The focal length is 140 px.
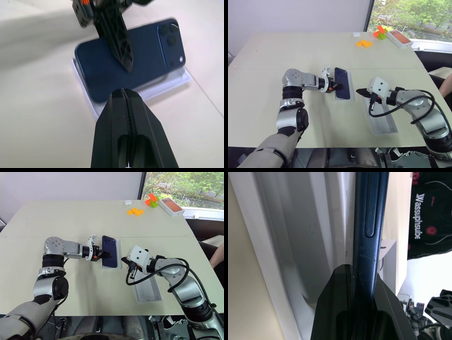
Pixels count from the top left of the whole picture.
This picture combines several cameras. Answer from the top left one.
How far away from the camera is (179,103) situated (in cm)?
20.1

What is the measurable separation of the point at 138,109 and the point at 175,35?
179 millimetres

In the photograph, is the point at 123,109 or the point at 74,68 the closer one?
the point at 123,109

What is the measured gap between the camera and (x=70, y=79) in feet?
0.598

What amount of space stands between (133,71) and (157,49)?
5.0cm

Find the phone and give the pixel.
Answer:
(140, 59)

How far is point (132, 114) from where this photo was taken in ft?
0.214

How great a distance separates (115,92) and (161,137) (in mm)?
38

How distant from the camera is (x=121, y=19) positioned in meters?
0.158

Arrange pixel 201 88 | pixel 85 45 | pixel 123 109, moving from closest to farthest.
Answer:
pixel 123 109 < pixel 85 45 < pixel 201 88

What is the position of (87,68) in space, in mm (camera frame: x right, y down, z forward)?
(-28, -18, 164)

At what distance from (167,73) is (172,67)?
1.1cm

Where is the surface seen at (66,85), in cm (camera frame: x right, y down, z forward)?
(-5.6, 0.2, 17.8)

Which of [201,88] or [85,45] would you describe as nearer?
[85,45]

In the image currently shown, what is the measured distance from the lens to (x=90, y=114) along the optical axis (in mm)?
165

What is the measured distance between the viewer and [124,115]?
66mm

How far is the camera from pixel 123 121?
0.063m

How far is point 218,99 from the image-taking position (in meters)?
0.223
